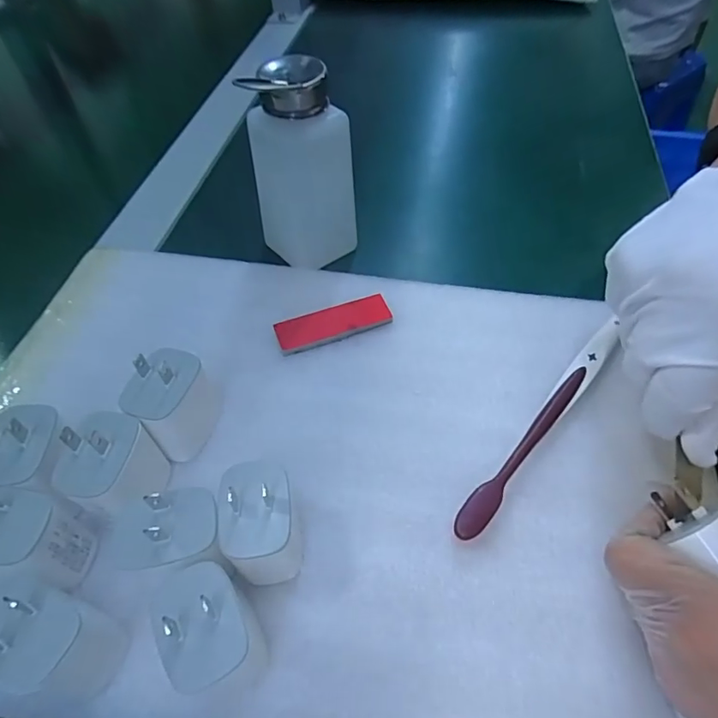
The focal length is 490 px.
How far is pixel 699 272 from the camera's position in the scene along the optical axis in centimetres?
19.3

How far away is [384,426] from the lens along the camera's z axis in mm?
281

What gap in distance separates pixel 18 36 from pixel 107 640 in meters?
0.936

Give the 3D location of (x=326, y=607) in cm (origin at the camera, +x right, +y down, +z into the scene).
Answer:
(-1.5, 11.3, 22.4)

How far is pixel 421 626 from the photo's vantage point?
22.0cm

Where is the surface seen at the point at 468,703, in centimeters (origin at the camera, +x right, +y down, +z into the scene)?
(4.5, 14.1, 20.2)

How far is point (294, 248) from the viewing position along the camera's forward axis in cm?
37.1

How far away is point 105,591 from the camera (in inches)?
8.93

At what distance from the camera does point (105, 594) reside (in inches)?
8.92

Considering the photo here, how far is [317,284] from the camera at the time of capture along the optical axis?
1.127 ft

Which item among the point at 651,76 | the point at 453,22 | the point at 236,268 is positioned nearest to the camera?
the point at 236,268

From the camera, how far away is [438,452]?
27.1 cm

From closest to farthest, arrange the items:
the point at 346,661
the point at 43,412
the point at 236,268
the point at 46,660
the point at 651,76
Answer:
the point at 46,660 → the point at 346,661 → the point at 43,412 → the point at 236,268 → the point at 651,76

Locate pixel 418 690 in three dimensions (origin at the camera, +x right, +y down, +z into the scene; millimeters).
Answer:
(25, 137, 205)

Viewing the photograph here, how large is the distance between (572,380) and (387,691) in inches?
7.23

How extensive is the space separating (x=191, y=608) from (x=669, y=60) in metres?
1.338

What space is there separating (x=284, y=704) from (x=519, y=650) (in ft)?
0.331

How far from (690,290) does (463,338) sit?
0.140 m

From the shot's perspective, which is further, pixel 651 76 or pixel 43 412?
pixel 651 76

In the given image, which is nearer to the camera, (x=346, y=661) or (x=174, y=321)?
(x=346, y=661)

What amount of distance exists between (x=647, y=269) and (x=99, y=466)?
25.1 centimetres

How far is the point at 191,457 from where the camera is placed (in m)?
0.267
